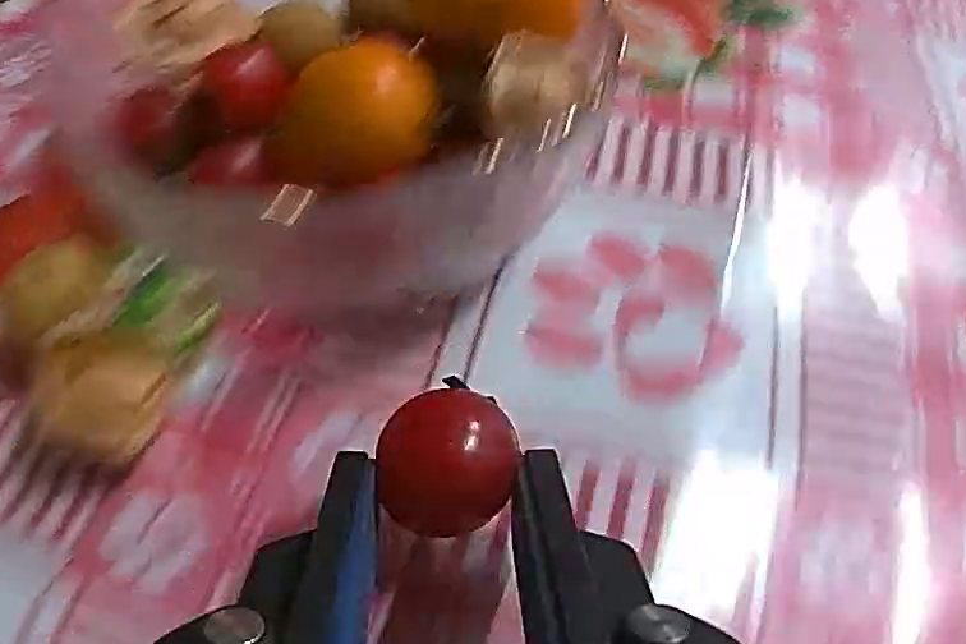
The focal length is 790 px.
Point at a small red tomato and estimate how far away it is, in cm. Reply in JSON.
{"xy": [449, 442], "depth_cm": 11.4}
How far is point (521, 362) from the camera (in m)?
0.158
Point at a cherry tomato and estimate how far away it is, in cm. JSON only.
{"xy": [237, 160], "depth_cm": 15.2}
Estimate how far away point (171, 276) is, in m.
0.171
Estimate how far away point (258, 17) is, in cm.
18.1
